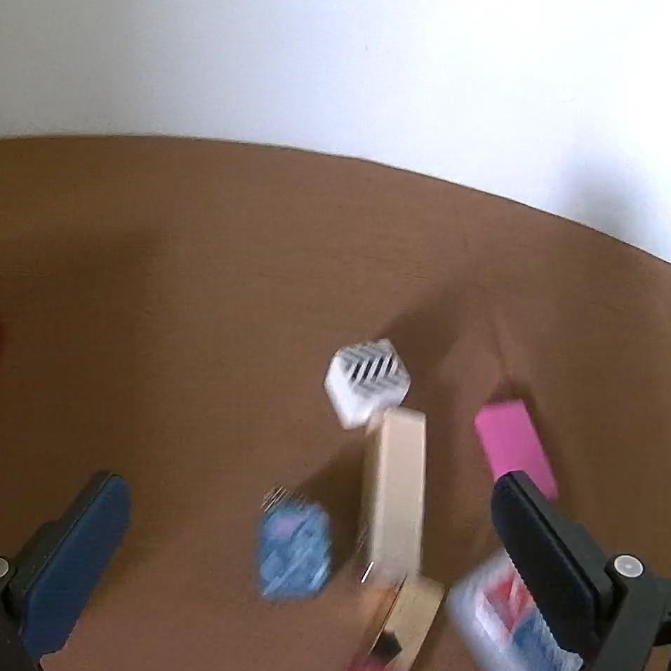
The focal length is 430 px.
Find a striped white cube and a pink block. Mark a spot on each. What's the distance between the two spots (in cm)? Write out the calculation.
Striped white cube: pixel (368, 380), depth ≈ 25.3 cm
Pink block: pixel (515, 450), depth ≈ 25.8 cm
Difference across the image ≈ 11.3 cm
Depth difference = 25.8 - 25.3 = 0.5 cm
Distance = sqrt(difference across the image^2 + depth difference^2) = sqrt(11.3^2 + 0.5^2) = 11.3 cm
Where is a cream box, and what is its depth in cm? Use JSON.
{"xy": [397, 491], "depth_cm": 22.4}
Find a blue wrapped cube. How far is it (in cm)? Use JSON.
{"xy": [294, 549], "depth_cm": 19.6}
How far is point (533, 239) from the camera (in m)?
0.431
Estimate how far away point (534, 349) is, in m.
0.341
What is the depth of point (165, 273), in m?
0.307
